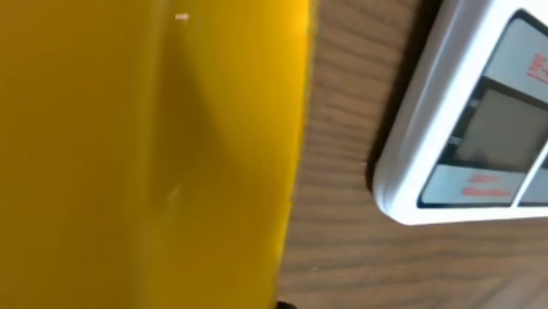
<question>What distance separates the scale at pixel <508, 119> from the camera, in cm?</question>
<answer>12.8</answer>
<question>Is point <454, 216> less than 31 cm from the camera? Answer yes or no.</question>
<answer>Yes.</answer>
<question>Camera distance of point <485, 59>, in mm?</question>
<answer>107</answer>
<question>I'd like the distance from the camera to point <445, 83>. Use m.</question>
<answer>0.108</answer>
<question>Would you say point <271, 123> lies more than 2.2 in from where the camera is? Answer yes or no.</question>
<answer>Yes.</answer>
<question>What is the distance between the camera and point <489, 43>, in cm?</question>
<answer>10.5</answer>
